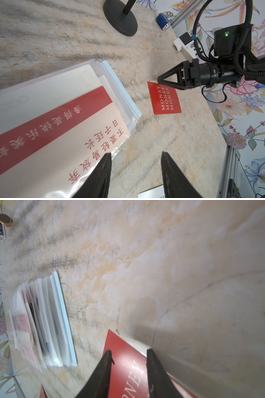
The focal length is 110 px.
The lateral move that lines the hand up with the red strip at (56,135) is 4 inches to the left.
